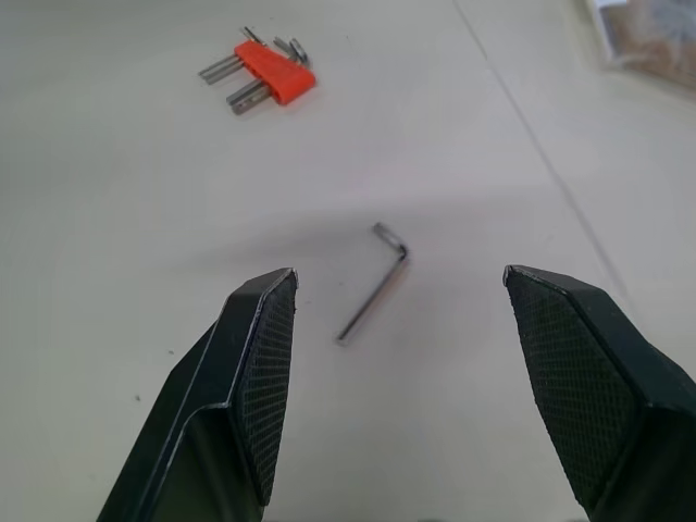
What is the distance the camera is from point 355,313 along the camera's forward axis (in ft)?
0.625

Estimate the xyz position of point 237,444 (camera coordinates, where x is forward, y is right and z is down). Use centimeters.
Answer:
(6.1, -1.6, 2.7)

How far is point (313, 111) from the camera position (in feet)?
0.851

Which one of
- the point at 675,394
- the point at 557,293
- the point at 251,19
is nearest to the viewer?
the point at 675,394

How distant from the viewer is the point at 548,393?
0.081 meters

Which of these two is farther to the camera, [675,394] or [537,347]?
[537,347]

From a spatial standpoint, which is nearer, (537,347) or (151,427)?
(151,427)

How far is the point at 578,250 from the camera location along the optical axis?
253 mm

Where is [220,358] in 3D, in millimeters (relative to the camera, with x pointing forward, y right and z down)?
(65, -19, 15)

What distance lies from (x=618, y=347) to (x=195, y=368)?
6.4 centimetres

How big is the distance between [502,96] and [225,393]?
31.6 cm

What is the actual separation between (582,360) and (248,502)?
0.058 meters

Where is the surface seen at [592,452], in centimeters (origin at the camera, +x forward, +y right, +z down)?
(6.6, 3.9, 3.0)

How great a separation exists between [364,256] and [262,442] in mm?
148

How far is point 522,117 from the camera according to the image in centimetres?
30.5

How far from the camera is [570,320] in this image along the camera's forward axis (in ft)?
0.238

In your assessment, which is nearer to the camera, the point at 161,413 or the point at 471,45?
the point at 161,413

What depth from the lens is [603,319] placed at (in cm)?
6.9

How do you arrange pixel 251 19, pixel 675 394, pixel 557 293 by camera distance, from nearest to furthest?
1. pixel 675 394
2. pixel 557 293
3. pixel 251 19

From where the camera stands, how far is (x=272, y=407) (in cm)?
7.4

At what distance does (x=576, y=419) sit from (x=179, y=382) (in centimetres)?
6.4

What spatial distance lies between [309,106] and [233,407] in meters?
0.232

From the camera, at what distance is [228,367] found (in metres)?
0.064
